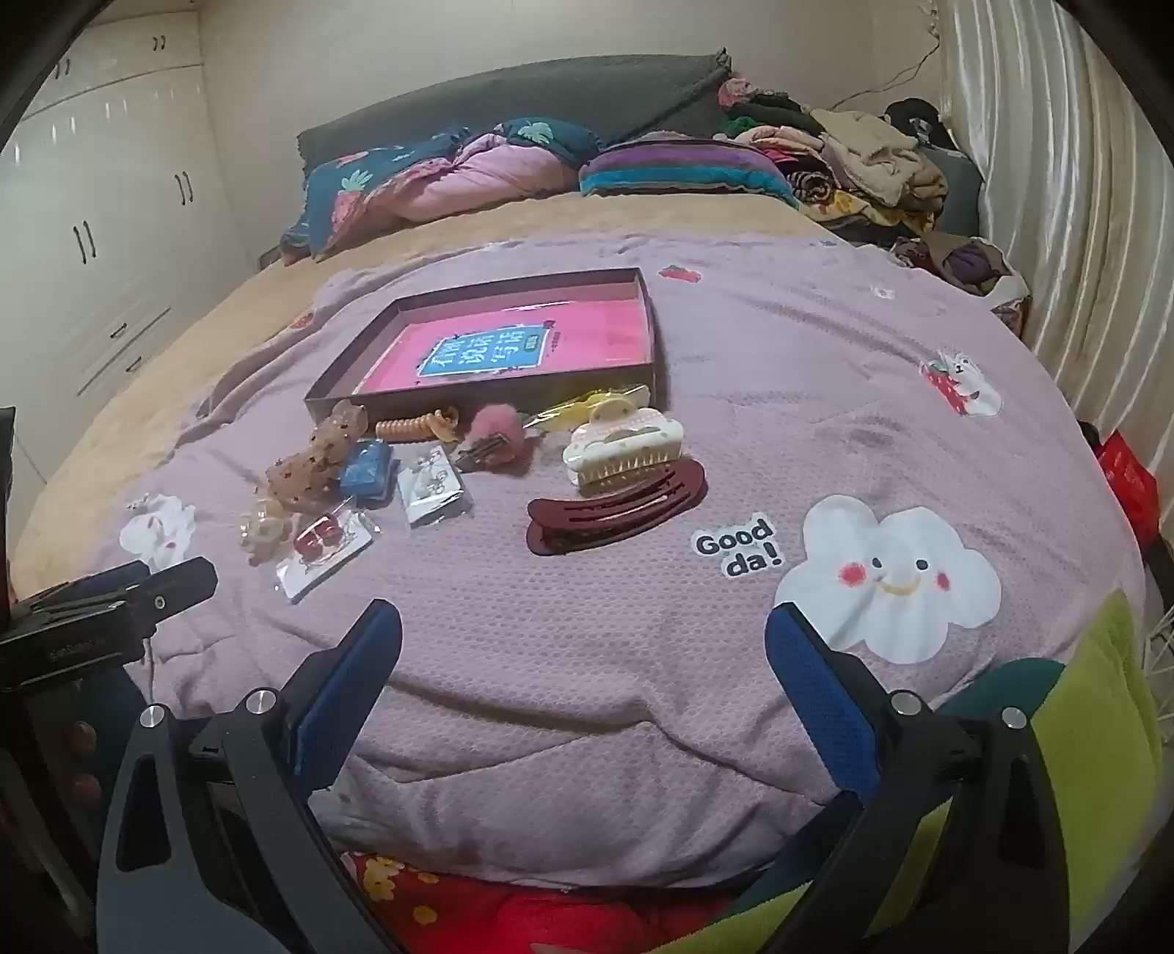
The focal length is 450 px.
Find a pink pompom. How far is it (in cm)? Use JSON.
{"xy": [495, 419], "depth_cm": 28.4}
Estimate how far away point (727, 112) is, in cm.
141.9
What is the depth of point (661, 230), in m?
0.728
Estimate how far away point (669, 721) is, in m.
0.176
